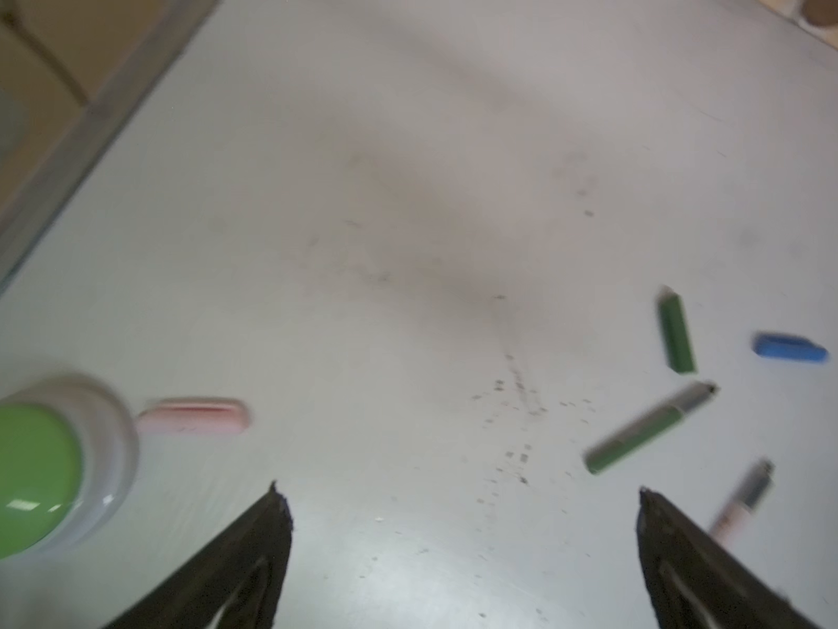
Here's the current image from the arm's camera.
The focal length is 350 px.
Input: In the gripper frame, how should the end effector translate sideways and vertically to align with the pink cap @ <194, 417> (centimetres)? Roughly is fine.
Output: 17 centimetres to the left and 7 centimetres down
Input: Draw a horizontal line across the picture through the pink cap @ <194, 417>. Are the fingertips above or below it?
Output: below
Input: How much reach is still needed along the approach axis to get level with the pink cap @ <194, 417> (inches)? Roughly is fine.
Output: 4 inches
